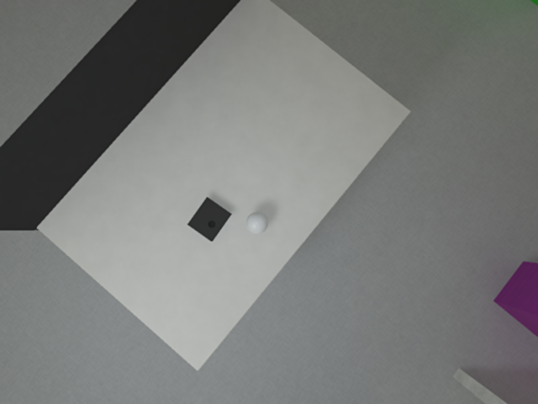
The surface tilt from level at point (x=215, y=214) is 0 degrees.
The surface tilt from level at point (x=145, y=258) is 0 degrees.
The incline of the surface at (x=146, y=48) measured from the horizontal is 90 degrees.
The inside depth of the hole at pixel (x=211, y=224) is 0.015 m.
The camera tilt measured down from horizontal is 85 degrees.
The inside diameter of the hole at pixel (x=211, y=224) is 0.023 m.
